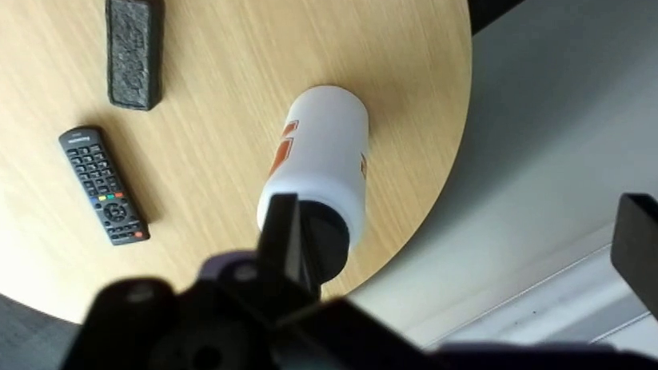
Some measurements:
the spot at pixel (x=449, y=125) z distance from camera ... 65 cm
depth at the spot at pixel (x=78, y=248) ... 77 cm
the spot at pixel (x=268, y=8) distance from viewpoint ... 59 cm
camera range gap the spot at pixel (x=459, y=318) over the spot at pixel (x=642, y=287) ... 50 cm
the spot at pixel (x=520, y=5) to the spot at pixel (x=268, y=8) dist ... 80 cm
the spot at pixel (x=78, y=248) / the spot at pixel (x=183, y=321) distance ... 72 cm
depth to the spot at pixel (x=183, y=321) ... 11 cm
